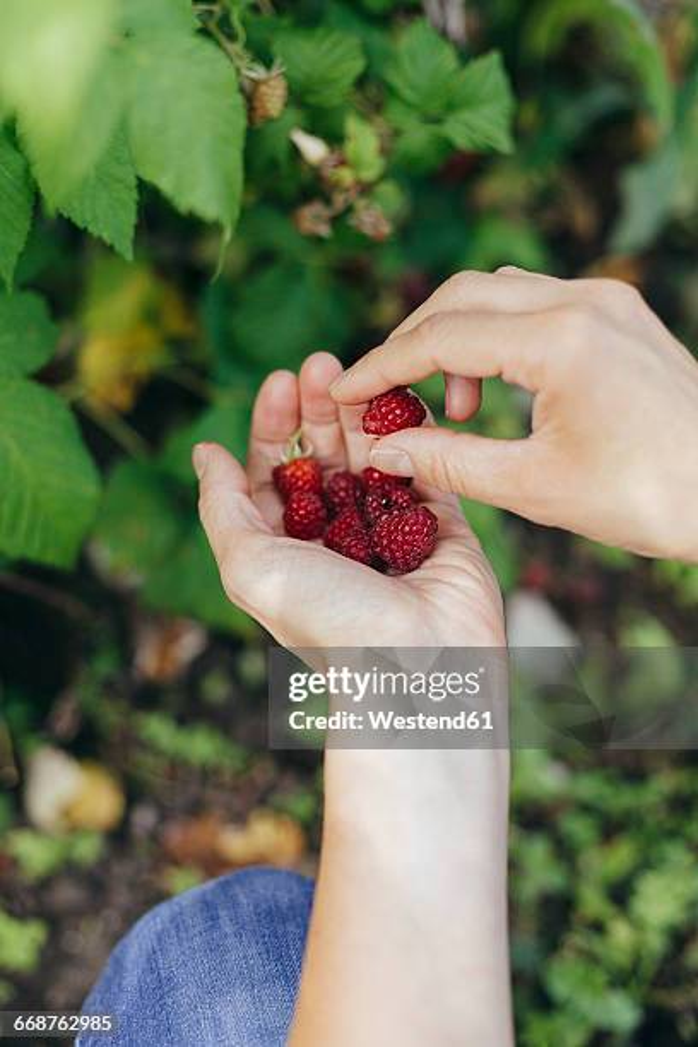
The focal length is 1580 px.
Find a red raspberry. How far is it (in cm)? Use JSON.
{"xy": [404, 538], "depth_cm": 58.6}
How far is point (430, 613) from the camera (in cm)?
56.9
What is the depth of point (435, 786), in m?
0.550
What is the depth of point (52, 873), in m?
0.784
